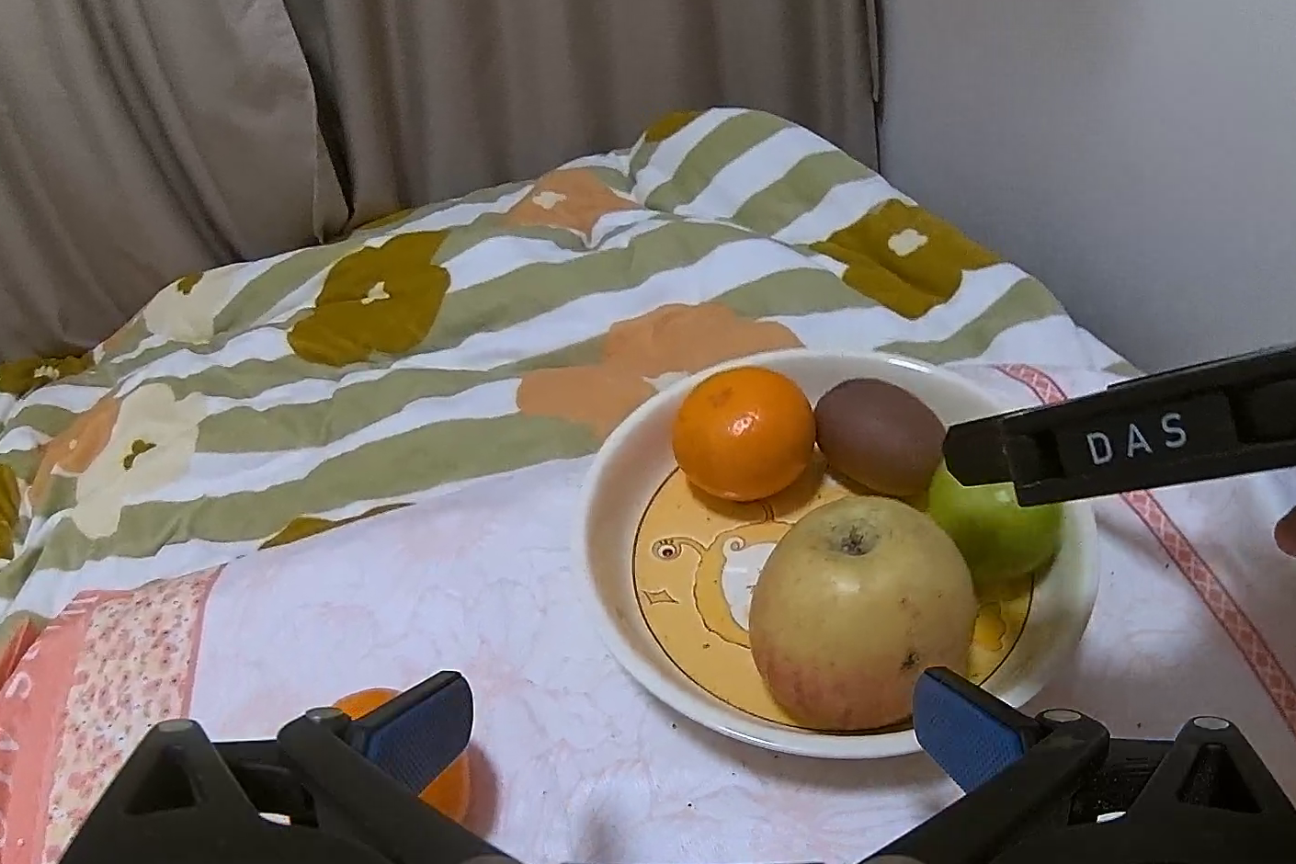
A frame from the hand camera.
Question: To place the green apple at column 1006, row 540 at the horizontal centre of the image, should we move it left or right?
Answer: left

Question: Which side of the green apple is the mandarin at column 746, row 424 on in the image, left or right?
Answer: left

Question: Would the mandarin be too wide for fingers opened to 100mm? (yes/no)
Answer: no

